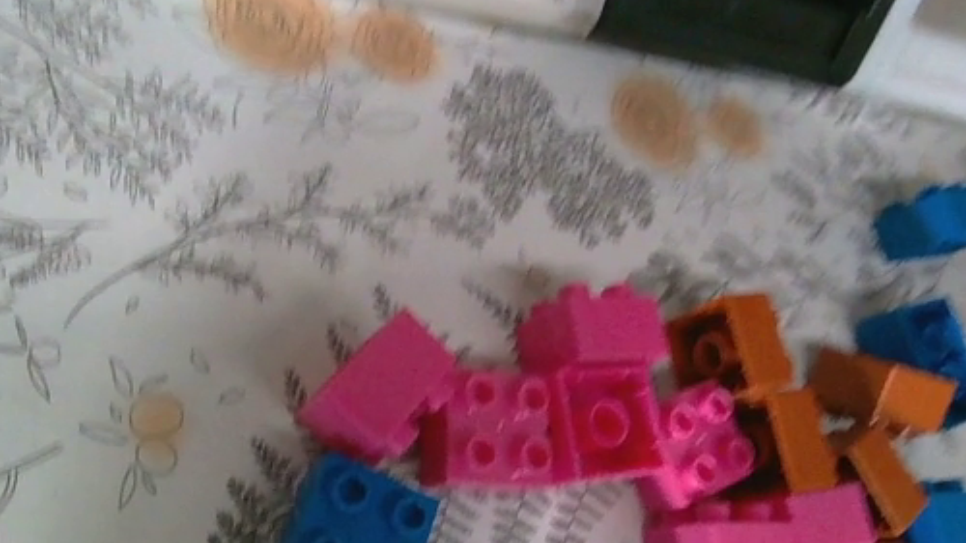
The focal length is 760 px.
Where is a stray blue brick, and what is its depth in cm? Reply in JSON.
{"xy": [947, 219], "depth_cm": 29.6}
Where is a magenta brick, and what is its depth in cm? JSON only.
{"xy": [362, 412], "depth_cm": 17.8}
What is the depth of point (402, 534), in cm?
18.2
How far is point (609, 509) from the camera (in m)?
0.233
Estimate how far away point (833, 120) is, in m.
0.334
